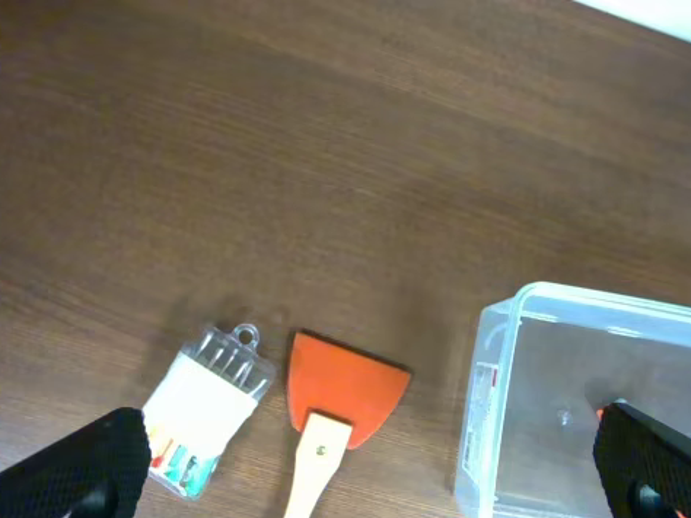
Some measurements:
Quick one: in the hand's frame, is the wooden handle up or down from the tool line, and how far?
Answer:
Down: 0.20 m
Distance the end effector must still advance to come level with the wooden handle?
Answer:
Roughly 0.19 m
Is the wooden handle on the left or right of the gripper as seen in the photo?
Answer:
Left
